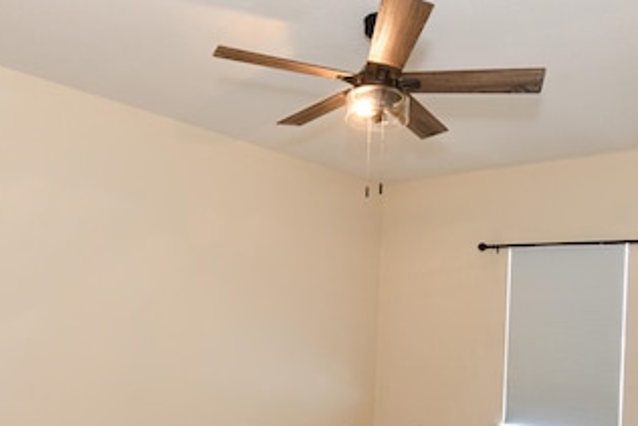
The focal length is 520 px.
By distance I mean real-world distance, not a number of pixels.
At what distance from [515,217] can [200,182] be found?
2294 millimetres

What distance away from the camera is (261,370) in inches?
143

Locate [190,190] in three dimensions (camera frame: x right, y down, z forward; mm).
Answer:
(-793, -105, 3418)

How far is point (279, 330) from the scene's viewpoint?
3.80 m

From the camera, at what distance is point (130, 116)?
126 inches

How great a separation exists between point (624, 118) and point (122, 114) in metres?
2.82

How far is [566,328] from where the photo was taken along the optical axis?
3482mm

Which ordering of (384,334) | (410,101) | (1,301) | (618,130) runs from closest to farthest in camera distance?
(410,101), (1,301), (618,130), (384,334)

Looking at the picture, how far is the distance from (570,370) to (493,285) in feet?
2.77

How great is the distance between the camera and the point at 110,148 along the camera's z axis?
309cm

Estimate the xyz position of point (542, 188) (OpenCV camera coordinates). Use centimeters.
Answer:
(165, -15, 378)

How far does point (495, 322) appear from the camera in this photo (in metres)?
3.85

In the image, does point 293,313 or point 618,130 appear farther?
point 293,313

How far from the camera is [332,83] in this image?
272cm

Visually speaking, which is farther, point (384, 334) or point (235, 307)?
point (384, 334)

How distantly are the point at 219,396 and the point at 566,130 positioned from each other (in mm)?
2775

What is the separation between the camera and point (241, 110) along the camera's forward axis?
10.4 feet

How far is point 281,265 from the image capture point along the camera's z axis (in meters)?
3.89

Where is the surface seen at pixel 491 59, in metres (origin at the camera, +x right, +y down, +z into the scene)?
(0.76, -0.64, 2.34)

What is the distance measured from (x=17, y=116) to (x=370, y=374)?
10.5ft

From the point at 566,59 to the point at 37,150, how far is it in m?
2.57

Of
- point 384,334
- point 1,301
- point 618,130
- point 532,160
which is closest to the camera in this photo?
point 1,301

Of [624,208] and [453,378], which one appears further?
[453,378]
